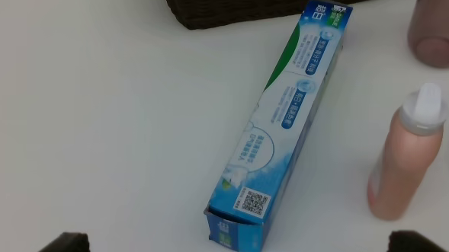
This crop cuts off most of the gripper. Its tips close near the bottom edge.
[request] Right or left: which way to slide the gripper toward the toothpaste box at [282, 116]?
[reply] right
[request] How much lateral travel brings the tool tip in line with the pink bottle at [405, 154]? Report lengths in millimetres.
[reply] right 112mm
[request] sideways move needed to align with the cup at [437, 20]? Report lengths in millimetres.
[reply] right 184mm
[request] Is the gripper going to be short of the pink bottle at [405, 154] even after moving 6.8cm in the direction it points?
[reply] yes
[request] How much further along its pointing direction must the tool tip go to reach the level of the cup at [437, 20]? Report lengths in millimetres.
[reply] 316mm
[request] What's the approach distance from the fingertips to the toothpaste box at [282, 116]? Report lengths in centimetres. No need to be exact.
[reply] 23cm
